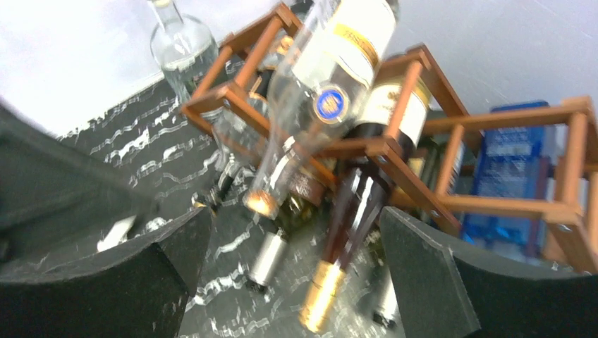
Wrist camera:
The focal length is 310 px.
Input: Do you know how far the fingertips are from the wine rack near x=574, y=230?
(a) 11.1 centimeters
(b) 23.8 centimeters
Output: b
Input: In the direction the gripper is pointing, how far off is the dark wine bottle near x=366, y=186?
(a) 11.4 centimeters
(b) 17.4 centimeters
(c) 26.6 centimeters
(d) 7.5 centimeters
Output: a
Input: what sideways move puts the gripper in line with the dark wine bottle near x=366, y=186?
(a) 7.4 centimeters to the right
(b) 7.4 centimeters to the left
Output: a
